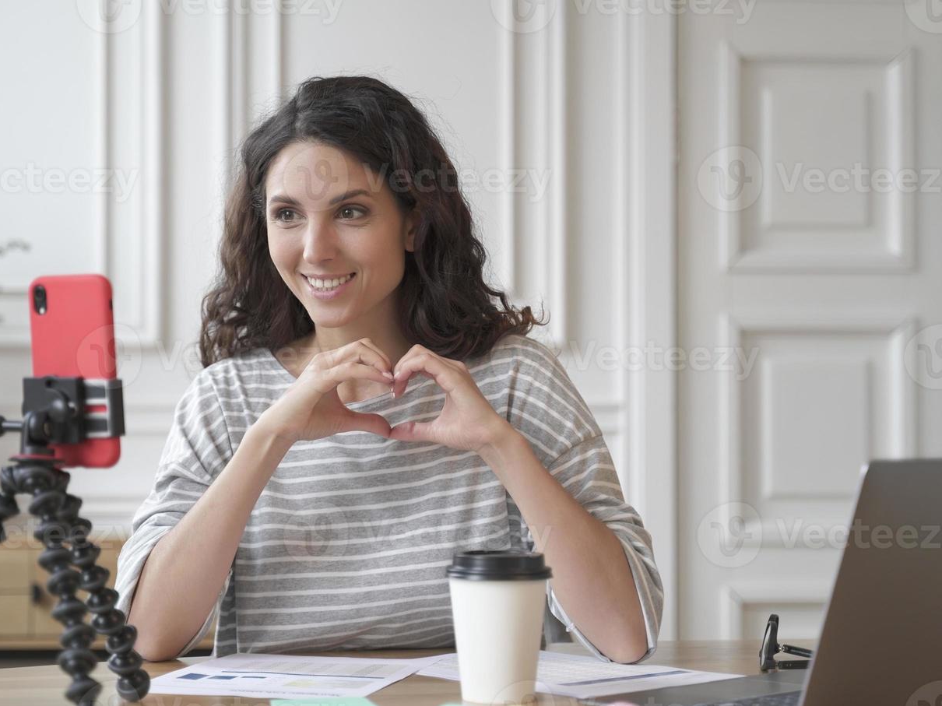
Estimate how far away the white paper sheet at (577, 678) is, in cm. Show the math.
Edge pixels: (418, 672), (734, 676)
Physical size across the line of sight ~ 27.4 cm
Apparent size = sqrt((734 - 418)**2 + (676 - 672)**2) = 316 px
Focal length ~ 2650 px
Depth = focal length * physical size / apparent size = 2650 * 27.4 / 316 = 229.8 cm
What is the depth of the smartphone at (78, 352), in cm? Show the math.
Edge pixels: (67, 275), (83, 467)
Physical size across the line of sight ~ 15.0 cm
Apparent size = sqrt((83 - 67)**2 + (467 - 275)**2) = 193 px
Depth = focal length * physical size / apparent size = 2650 * 15.0 / 193 = 206.0 cm
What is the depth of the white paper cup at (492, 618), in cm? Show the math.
Edge pixels: (498, 551), (498, 705)
Physical size across the line of sight ~ 12.4 cm
Apparent size = 705 - 551 = 154 px
Depth = focal length * physical size / apparent size = 2650 * 12.4 / 154 = 213.4 cm
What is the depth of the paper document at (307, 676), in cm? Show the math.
Edge pixels: (149, 693), (433, 659)
Physical size across the line of sight ~ 24.7 cm
Apparent size = sqrt((433 - 149)**2 + (693 - 659)**2) = 286 px
Depth = focal length * physical size / apparent size = 2650 * 24.7 / 286 = 228.9 cm
